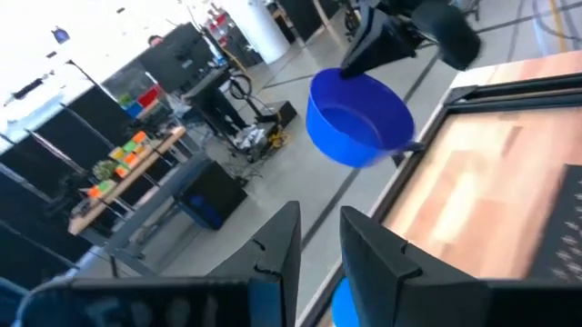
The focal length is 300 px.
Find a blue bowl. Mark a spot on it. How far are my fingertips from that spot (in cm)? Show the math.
Where the fingertips would meet: pixel (320, 217), depth ≈ 11.0 cm
Blue bowl: pixel (360, 123), depth ≈ 35.5 cm
Forward = object depth − fingertip depth = 35.5 − 11.0 = 24.5 cm
Right of the fingertips ≈ 7.1 cm
Down from the fingertips ≈ -7.1 cm
Total distance = √(forward² + right² + down²) = √(24.5² + 7.1² + (-7.1)²) = 26.5 cm
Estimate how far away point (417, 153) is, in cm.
63.1
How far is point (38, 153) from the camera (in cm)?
355.1
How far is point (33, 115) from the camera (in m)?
3.367
